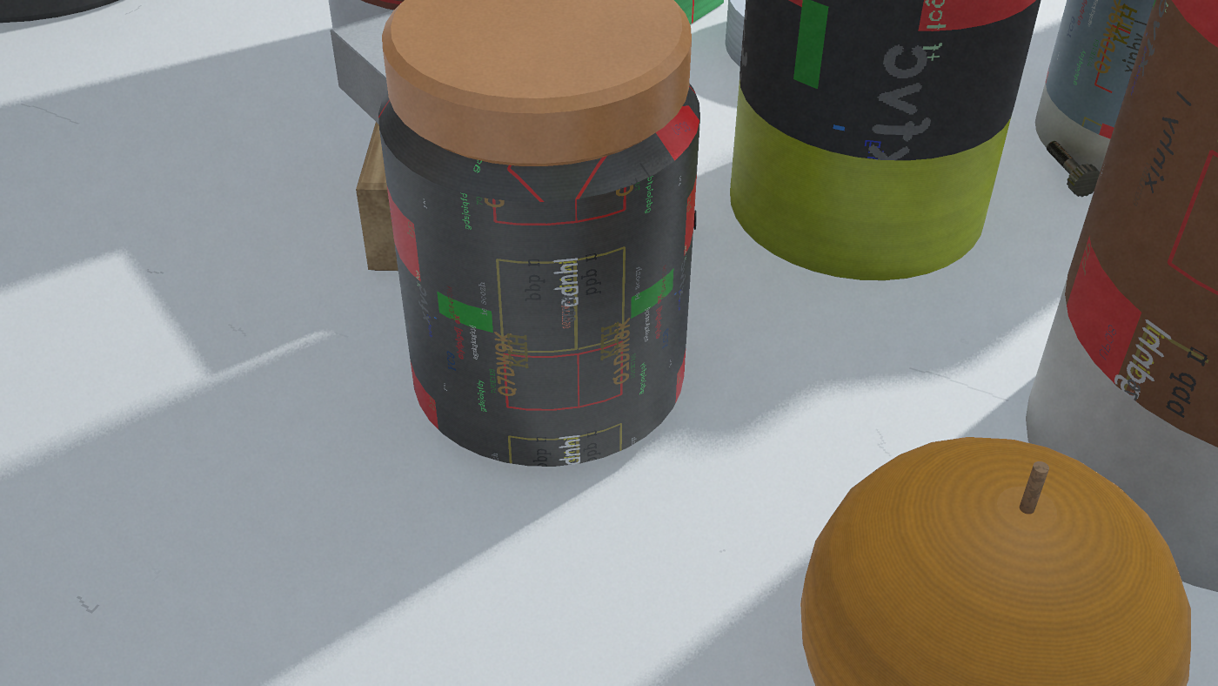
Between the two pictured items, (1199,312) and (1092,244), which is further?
(1092,244)

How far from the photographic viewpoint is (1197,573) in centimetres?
27.5

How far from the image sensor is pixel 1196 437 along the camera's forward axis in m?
0.256

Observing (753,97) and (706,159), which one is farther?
(706,159)

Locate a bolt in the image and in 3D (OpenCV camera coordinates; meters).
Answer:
(1077, 172), at (0.140, -0.051, 0.382)

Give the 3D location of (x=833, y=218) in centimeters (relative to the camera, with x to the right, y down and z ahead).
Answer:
(6.1, -3.4, 34.5)

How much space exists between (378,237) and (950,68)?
15.6 centimetres

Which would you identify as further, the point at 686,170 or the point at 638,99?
the point at 686,170

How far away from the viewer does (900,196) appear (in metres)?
0.336

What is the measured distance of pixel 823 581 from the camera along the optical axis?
0.224m

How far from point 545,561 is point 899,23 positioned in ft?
0.496

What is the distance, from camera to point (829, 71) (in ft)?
1.042

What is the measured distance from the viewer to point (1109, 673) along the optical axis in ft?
0.659

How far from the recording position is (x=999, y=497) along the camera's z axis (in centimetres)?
21.4

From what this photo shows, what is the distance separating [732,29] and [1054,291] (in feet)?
0.497

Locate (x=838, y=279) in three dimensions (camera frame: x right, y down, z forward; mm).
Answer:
(64, -18, 356)

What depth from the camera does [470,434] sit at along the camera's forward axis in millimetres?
294

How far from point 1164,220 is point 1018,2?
90 mm
